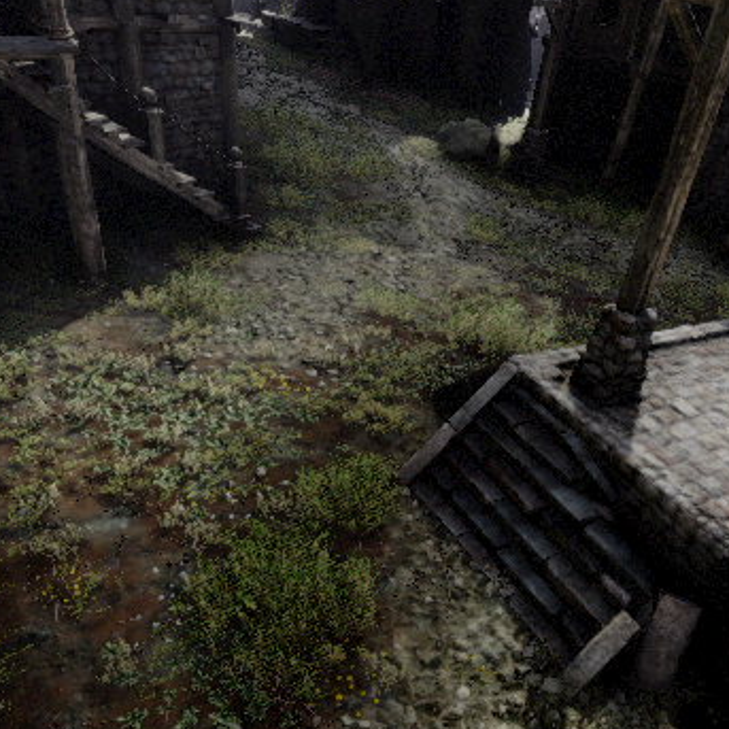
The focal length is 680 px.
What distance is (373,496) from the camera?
28.7 ft

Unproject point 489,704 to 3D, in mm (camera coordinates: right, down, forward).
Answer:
(1276, 3496, 6489)

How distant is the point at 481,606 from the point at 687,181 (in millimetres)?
5448

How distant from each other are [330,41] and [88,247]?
24.2 m

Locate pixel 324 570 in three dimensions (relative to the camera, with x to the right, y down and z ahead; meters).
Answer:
(-0.39, 2.18, 7.08)

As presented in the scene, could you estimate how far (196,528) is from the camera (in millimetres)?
8332

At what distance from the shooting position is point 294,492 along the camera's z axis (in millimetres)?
9047

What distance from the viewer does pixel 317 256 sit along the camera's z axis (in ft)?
52.1

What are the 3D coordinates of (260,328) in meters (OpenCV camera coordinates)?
(-1.74, -0.55, 12.81)

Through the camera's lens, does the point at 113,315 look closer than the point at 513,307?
Yes

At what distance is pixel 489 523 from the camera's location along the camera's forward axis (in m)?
8.45

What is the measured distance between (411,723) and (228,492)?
3.86 meters

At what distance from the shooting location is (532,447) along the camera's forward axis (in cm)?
854

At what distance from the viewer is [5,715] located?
6735 millimetres

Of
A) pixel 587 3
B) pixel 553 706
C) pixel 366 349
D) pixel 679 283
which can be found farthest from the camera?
pixel 587 3

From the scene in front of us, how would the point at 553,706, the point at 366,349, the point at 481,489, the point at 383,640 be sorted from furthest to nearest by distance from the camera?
the point at 366,349
the point at 481,489
the point at 383,640
the point at 553,706

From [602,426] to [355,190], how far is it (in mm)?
12335

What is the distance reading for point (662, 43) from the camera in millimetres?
22034

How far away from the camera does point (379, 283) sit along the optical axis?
1499 cm

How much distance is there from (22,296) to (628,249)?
14537mm

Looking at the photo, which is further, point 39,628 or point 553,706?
point 39,628

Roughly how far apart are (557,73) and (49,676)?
22.9 m

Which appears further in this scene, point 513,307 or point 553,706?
point 513,307
